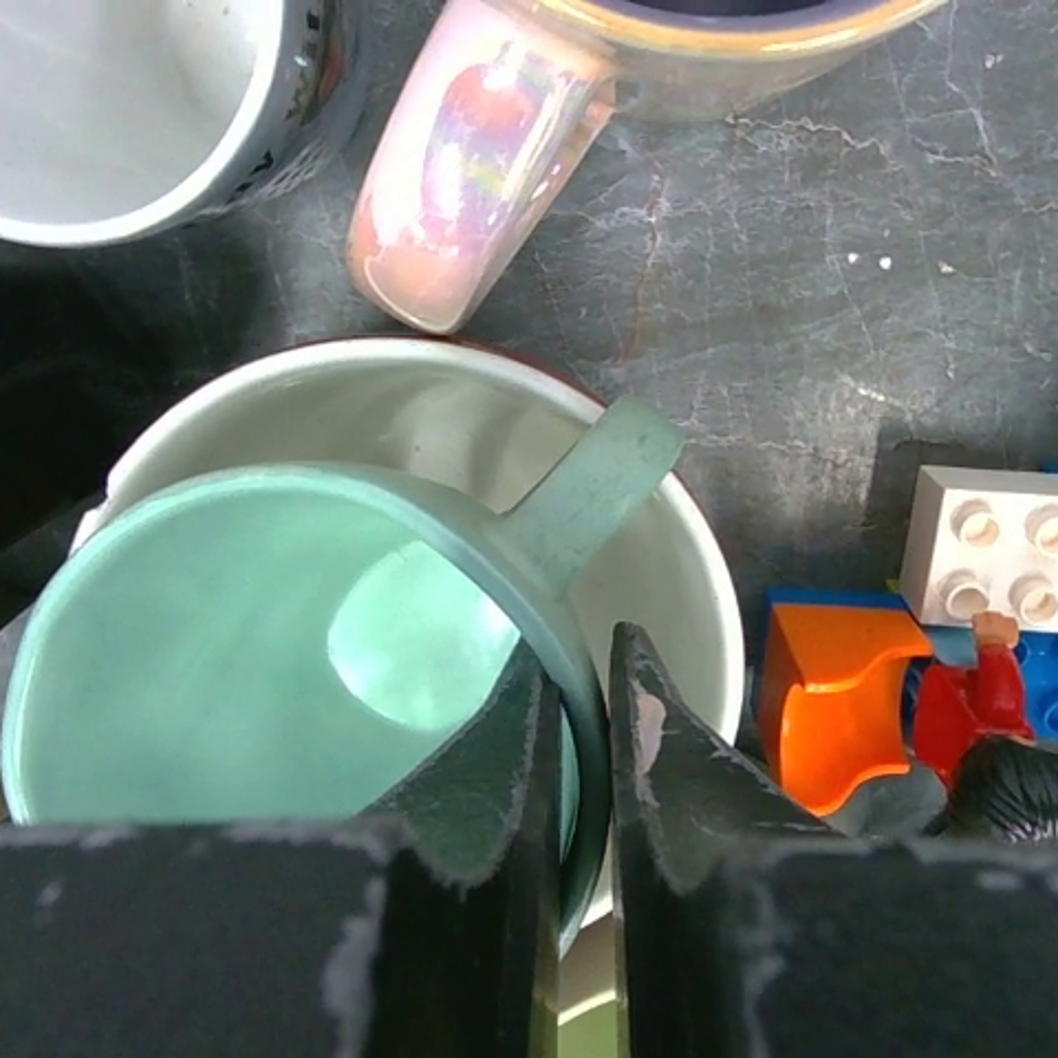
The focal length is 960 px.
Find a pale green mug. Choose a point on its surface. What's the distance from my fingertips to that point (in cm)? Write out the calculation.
Where the fingertips would meet: pixel (588, 651), depth: about 14.9 cm
Pale green mug: pixel (278, 627), depth: about 17.0 cm
Forward = object depth - fingertip depth = 17.0 - 14.9 = 2.1 cm
Right of the fingertips: about -5.6 cm
Down from the fingertips: about -0.2 cm
Distance = sqrt(forward^2 + right^2 + down^2) = sqrt(2.1^2 + (-5.6)^2 + (-0.2)^2) = 6.0 cm
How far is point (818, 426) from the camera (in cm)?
22.5
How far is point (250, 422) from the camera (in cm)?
16.2
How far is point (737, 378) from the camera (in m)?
0.22
